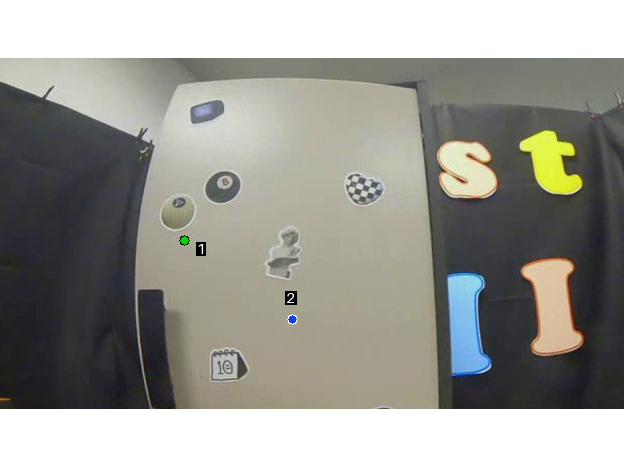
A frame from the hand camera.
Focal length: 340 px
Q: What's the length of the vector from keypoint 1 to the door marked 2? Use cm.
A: 16.9 cm
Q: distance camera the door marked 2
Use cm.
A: 36.2 cm
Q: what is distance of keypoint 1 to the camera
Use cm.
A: 38.1 cm
